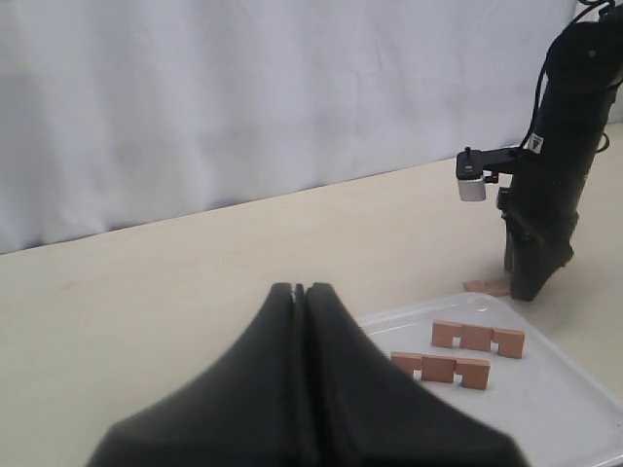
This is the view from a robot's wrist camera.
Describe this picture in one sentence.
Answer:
A dark gripper reaches over a pale wooden table toward a white tray holding reddish-brown blocks, with a black robot arm at the right and a white curtain behind.
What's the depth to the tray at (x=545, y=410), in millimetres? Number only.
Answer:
332
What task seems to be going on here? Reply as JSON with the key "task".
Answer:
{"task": "moving small reddish-brown blocks to or from a white tray"}
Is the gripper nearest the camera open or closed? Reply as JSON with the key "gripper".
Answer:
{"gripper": "closed"}
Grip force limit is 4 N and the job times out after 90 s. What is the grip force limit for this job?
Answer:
4 N
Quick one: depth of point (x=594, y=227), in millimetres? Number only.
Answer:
577
